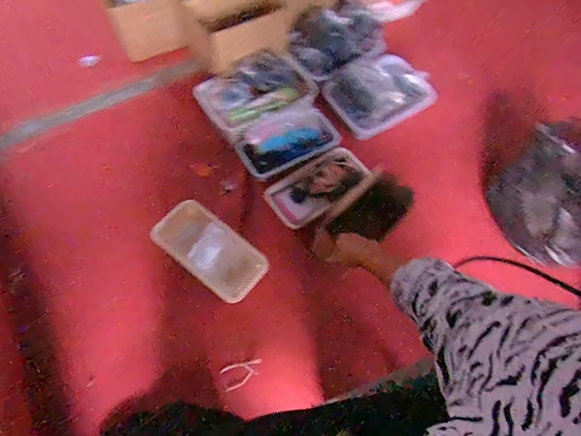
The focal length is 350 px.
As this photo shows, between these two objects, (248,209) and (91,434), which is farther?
(248,209)

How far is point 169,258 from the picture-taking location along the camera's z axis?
81.4cm

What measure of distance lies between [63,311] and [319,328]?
534mm

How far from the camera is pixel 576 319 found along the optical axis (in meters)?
0.219

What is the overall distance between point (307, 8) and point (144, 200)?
77.0 centimetres

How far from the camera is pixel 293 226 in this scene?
0.846 metres

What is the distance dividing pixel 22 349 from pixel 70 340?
0.076 metres

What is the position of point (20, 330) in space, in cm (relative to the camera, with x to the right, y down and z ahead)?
(-51.5, 21.5, 66.6)

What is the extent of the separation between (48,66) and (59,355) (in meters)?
0.984

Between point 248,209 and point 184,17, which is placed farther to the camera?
point 184,17

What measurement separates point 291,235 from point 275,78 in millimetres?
462

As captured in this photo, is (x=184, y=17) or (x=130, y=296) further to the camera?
(x=184, y=17)

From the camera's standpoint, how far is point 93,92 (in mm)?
1217

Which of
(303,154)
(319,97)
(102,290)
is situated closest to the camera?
(102,290)

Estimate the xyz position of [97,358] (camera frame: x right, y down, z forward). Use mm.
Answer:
(-387, 281, 699)

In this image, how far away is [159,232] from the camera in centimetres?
80.6

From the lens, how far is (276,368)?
0.730 meters

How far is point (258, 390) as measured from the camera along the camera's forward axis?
0.709 metres

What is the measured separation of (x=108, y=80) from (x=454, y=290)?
1301 millimetres

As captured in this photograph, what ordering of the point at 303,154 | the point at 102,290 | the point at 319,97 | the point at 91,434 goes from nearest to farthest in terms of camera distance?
the point at 91,434, the point at 102,290, the point at 303,154, the point at 319,97

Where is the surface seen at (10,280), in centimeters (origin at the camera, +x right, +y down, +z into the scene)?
(-56.2, 12.5, 70.2)

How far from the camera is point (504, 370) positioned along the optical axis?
0.799ft

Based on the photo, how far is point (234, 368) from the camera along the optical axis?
728 millimetres
